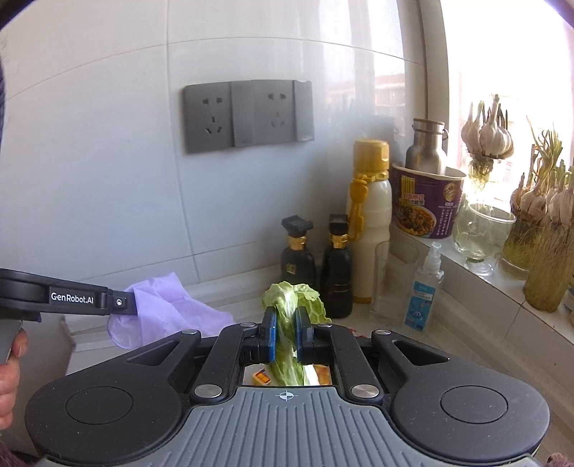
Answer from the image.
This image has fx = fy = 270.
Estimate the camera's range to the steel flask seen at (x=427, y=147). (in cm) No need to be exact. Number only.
37
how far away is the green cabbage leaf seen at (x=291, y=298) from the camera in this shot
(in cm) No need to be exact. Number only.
13
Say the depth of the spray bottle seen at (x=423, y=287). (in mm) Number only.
321
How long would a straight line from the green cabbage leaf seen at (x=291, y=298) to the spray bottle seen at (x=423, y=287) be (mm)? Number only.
259
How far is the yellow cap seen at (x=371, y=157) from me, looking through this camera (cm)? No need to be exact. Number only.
33
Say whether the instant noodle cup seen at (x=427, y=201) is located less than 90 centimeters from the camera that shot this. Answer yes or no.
yes
